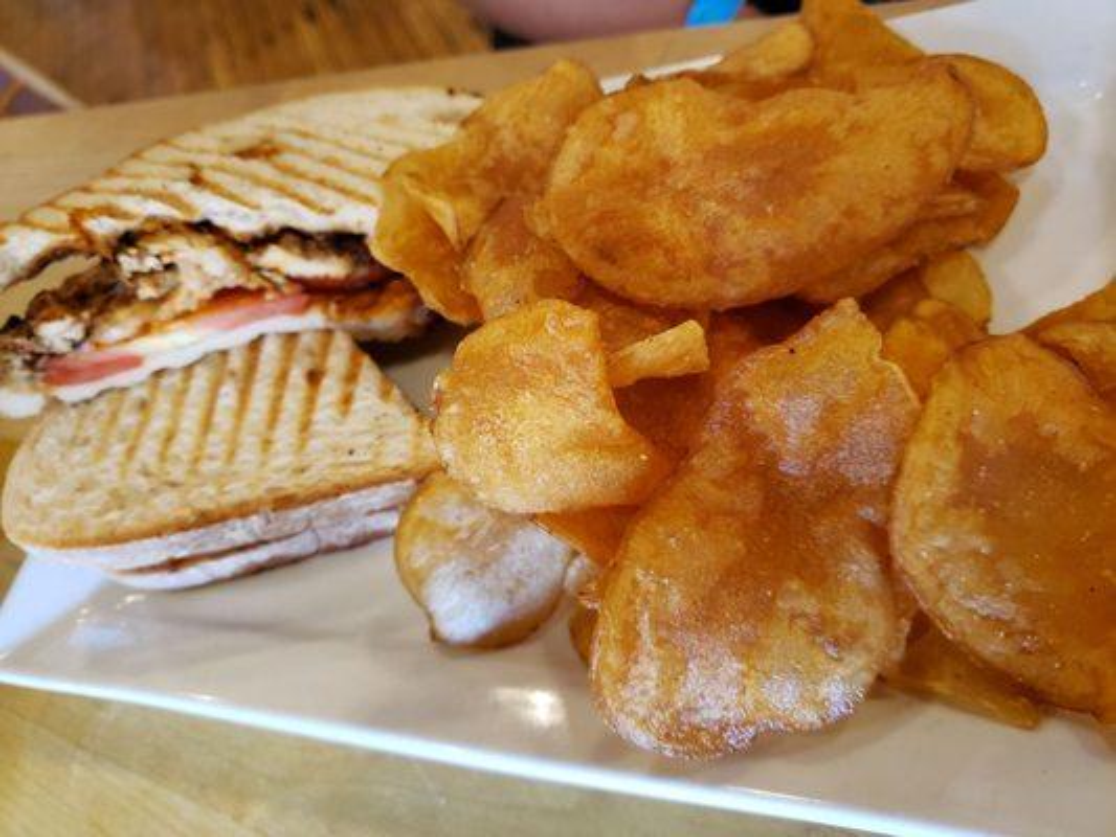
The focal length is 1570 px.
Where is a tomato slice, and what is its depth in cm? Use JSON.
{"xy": [183, 327], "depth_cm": 37.3}
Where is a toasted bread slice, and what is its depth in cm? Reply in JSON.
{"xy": [260, 553], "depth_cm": 33.4}
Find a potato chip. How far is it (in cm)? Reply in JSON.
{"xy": [763, 555], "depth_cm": 26.1}
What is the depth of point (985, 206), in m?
0.315
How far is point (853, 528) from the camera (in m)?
0.263
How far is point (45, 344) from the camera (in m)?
0.368
